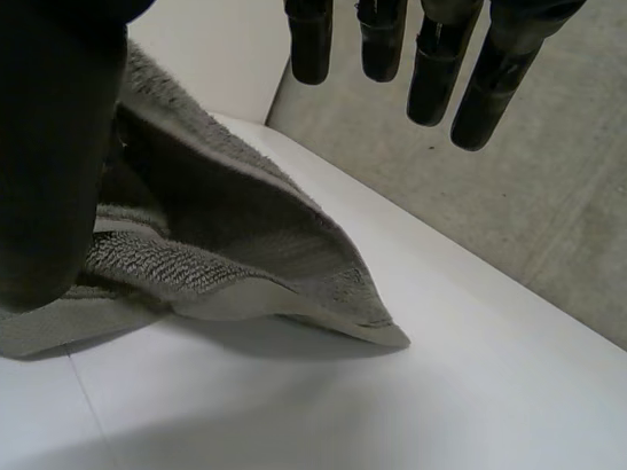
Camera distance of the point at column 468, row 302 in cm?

47.3

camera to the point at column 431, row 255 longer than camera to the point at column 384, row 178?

no

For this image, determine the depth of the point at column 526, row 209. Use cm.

58.0

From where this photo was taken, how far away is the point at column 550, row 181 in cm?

56.2

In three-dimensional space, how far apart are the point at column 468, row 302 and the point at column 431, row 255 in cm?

9.2

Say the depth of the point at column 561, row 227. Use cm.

55.2

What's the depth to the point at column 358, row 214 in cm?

58.3

